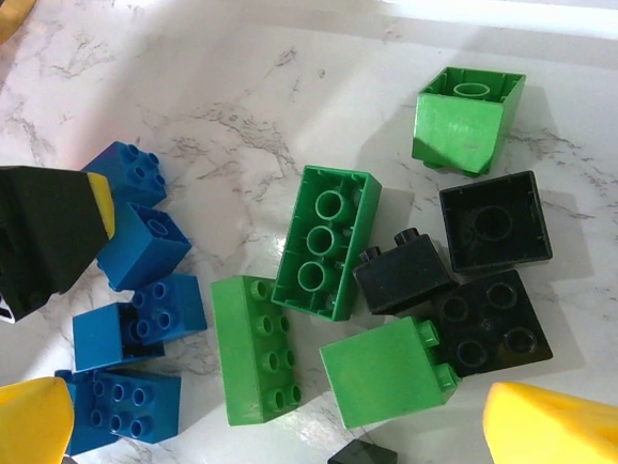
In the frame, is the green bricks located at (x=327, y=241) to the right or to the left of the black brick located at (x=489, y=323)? left
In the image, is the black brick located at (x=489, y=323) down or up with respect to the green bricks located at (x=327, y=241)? down
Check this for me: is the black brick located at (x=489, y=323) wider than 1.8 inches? no
